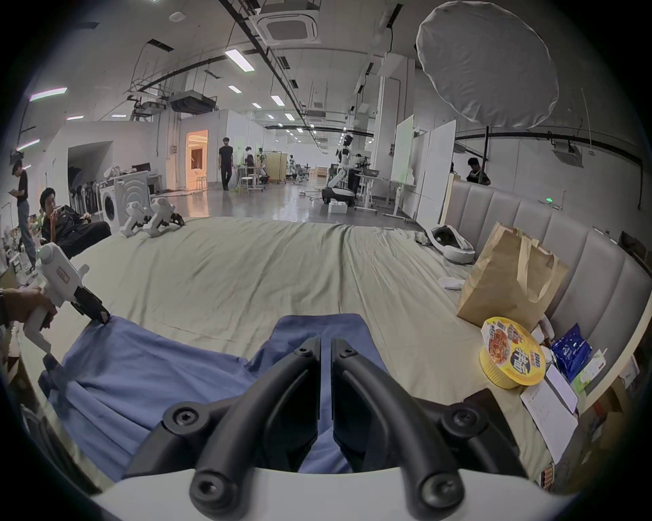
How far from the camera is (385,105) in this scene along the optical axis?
4.426 metres

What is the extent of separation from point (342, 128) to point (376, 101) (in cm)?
168.0

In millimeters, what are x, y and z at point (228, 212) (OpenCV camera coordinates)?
(-1810, -894, 3225)

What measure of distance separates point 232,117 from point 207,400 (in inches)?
313.08

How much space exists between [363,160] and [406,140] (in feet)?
3.445

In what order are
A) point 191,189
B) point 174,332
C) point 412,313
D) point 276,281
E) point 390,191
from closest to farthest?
1. point 174,332
2. point 412,313
3. point 276,281
4. point 390,191
5. point 191,189

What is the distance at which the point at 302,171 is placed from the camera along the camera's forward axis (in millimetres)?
6280

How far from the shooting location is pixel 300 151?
20.174 ft

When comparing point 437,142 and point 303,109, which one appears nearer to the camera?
point 437,142

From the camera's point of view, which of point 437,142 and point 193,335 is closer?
point 193,335

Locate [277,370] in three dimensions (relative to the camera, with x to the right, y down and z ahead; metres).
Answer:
(-0.021, 0.046, 0.072)

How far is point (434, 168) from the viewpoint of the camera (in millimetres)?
2522

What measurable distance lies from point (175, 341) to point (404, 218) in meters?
3.919

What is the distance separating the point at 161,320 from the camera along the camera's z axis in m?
0.291

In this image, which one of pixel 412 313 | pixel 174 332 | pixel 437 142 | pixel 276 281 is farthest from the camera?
pixel 437 142

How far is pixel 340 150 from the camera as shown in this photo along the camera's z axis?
3.668m

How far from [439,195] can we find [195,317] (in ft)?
9.931

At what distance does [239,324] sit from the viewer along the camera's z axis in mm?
334

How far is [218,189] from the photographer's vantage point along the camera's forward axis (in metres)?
5.684

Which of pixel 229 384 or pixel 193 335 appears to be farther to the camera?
pixel 193 335

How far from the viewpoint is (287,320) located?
1.166ft

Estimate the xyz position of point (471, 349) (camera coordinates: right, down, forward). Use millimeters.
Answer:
(309, 188, 308)

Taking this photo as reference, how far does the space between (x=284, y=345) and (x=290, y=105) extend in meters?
8.177
